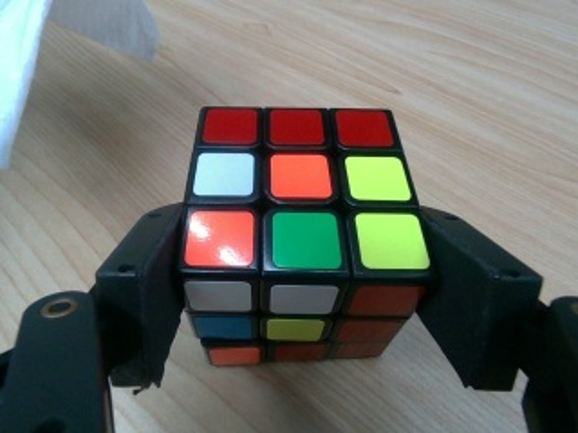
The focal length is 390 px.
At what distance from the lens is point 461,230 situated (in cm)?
7.9

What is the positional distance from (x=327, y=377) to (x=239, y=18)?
0.229 meters

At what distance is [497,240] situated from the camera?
15.6cm

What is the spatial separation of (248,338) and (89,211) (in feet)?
0.334

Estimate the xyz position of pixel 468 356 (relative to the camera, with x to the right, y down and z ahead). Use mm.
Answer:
(31, 25, 71)

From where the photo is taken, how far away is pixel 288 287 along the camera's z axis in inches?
2.94

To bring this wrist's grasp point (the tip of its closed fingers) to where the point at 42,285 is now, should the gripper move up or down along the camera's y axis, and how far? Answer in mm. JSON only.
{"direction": "down", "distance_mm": 19}

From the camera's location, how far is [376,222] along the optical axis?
7.9 centimetres

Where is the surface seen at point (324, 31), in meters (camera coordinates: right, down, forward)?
(0.022, -0.116, 0.248)

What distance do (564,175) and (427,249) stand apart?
0.138m

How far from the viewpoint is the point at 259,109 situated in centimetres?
9.8

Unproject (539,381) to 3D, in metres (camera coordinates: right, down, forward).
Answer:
(0.039, 0.026, 0.064)

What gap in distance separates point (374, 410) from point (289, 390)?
0.025 meters

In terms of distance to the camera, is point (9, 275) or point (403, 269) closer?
point (403, 269)

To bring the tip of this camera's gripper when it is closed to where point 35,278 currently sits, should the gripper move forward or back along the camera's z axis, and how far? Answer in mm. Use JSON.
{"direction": "forward", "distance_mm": 26}

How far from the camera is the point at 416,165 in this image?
0.180m

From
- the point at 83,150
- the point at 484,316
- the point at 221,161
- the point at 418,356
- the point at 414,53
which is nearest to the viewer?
the point at 484,316

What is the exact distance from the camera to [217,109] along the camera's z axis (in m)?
0.097

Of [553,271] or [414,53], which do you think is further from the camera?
[414,53]

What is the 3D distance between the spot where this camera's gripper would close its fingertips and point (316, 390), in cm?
4.8

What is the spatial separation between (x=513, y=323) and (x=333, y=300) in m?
0.030

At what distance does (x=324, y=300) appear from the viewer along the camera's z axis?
79 mm

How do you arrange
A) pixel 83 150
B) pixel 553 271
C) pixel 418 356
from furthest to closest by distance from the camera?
pixel 83 150, pixel 553 271, pixel 418 356

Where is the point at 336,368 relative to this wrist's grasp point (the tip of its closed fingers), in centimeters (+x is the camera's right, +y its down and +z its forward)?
(1.5, 4.2, 1.2)

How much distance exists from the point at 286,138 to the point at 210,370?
78 mm

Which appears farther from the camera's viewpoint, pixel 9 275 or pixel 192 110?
pixel 192 110

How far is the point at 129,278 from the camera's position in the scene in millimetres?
59
